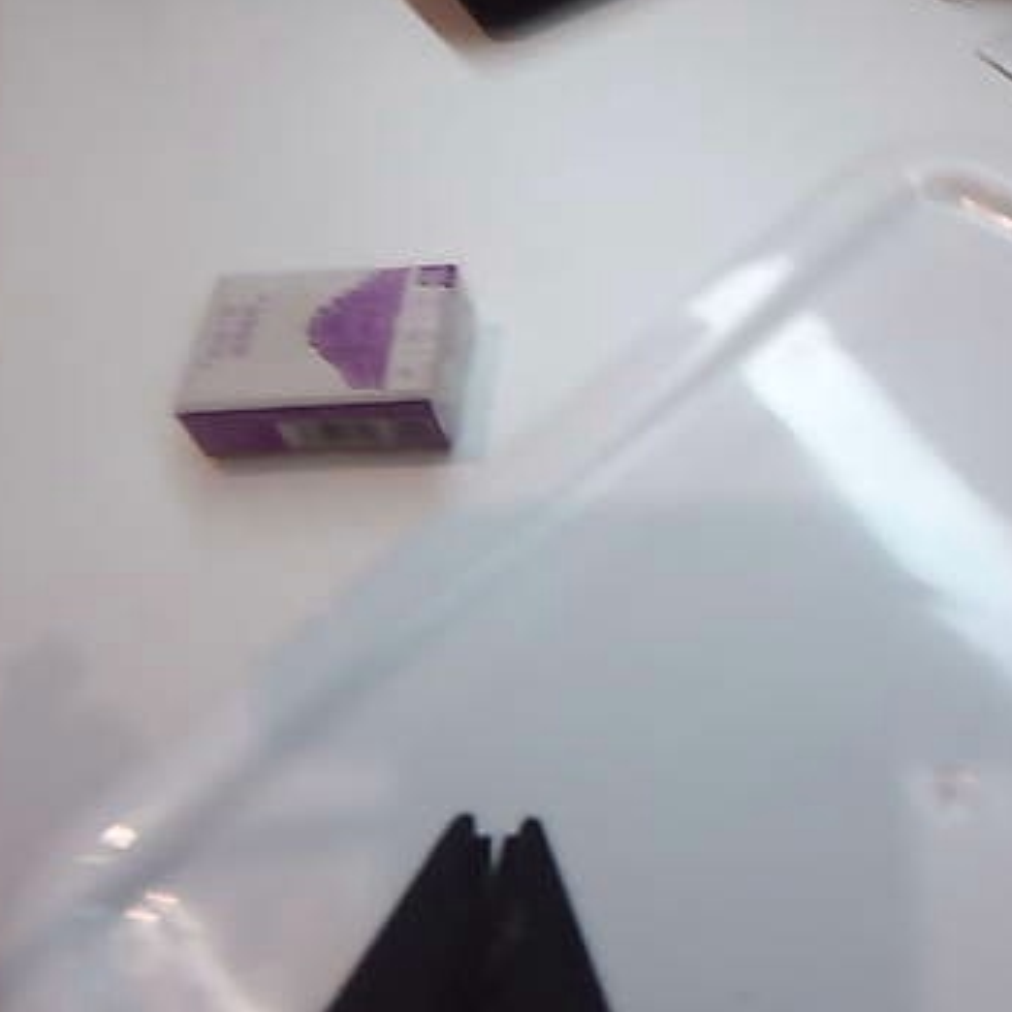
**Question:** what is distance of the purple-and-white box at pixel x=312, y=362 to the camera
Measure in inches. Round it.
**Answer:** Its depth is about 15 inches.

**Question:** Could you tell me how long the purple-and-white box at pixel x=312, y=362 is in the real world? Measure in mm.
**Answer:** Roughly 79 millimetres.

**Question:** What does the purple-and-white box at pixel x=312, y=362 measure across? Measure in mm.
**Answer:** Probably around 54 millimetres.

